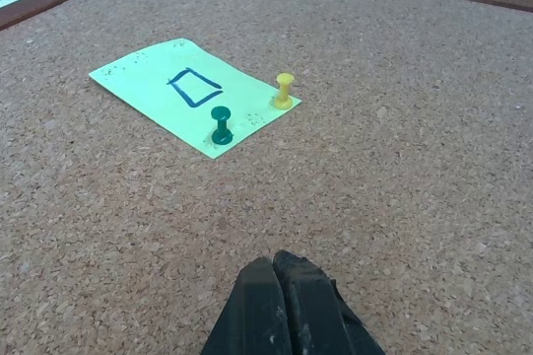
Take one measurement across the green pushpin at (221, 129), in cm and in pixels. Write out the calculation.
True size ≈ 1.4 cm
Opposite edges: (221, 106), (221, 144)
Apparent size = 144 - 106 = 38 px
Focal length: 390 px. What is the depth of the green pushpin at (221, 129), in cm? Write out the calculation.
Depth = focal length · true size / apparent size = 390 · 1.4 / 38 = 14.4 cm
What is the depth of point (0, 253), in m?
0.11
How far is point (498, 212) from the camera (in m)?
0.12
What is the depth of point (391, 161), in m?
0.14
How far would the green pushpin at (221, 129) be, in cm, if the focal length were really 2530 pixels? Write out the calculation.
Depth = focal length · true size / apparent size = 2530 · 1.4 / 38 = 93.2 cm
